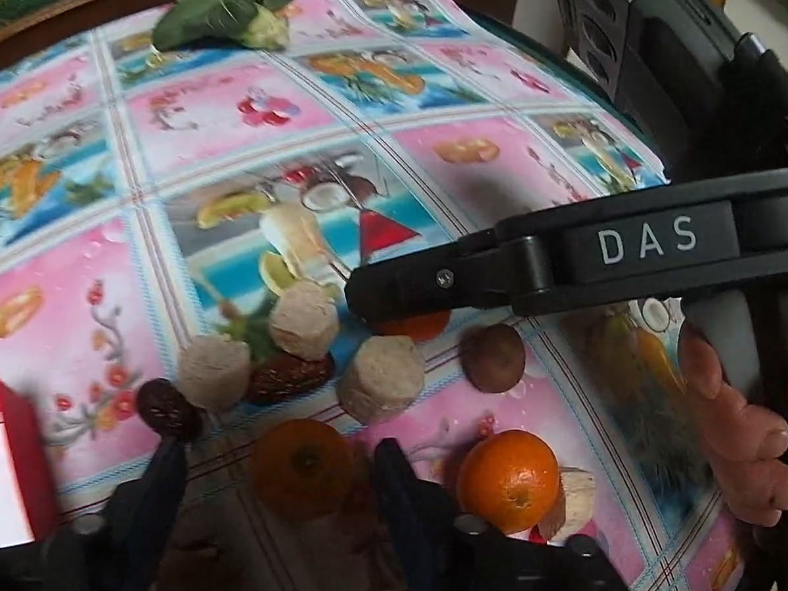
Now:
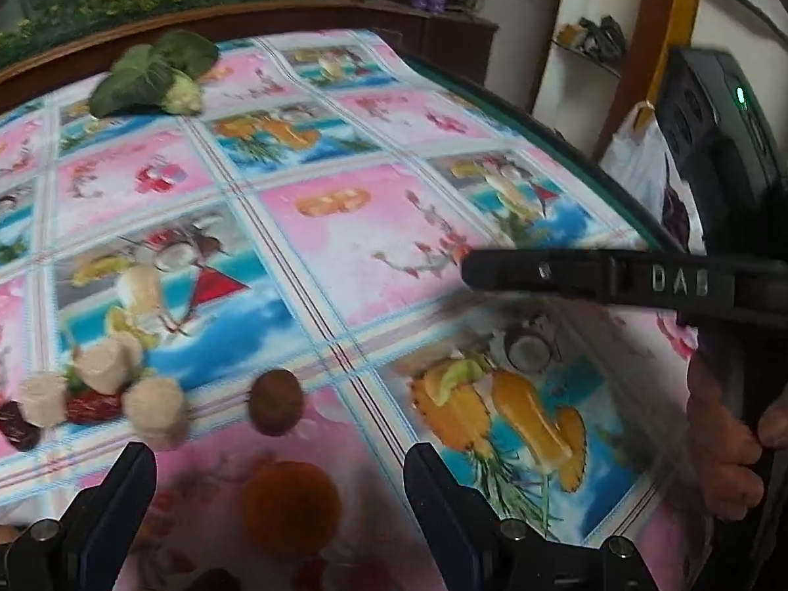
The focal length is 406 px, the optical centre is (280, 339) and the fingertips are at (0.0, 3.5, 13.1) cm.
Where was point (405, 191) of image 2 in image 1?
[525, 146]
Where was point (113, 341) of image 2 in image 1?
[308, 294]
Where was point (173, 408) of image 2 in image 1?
[418, 373]
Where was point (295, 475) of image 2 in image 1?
[515, 436]
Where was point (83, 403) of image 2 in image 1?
[273, 374]
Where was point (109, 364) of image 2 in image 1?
[325, 323]
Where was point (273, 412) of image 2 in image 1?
[502, 369]
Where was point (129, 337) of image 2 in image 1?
[316, 288]
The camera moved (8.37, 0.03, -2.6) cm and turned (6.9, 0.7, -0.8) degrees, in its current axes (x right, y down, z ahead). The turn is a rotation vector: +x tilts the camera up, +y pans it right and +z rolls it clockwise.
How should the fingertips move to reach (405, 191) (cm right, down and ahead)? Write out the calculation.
In image 1: (525, 146)
Lens distortion: too large to triangulate
Depth ≈ 27.1 cm
Right of the camera ≈ 9.1 cm
Down from the camera ≈ -10.8 cm
Offset = (right, down, depth) - fingertips = (9.1, -10.8, 27.1) - (0.0, 3.5, 13.1) = (9.1, -14.3, 14.0) cm
Between the fingers? no
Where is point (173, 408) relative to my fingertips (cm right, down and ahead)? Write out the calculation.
In image 1: (418, 373)
Lens distortion: small
With the camera's turn undone = (418, 373) rotated by (-6.9, -0.7, 0.8) degrees = (414, 425)
Parallax in x = 414 - 173 = 241 px
Pixels from centre = 414 - 280 = 134 px
Depth = (focal length × move right - pixels from centre × move ahead) / parallax = (406 × 8.37 - 134 × (-2.6)) / 241 = (3398.22 - (-348.4)) / 241 = 3746.62 / 241 = 15.5 cm
Right of the camera ≈ -4.3 cm
Down from the camera ≈ 2.7 cm
Offset = (right, down, depth) - fingertips = (-4.3, 2.7, 15.5) - (0.0, 3.5, 13.1) = (-4.3, -0.8, 2.4) cm
Between the fingers? no
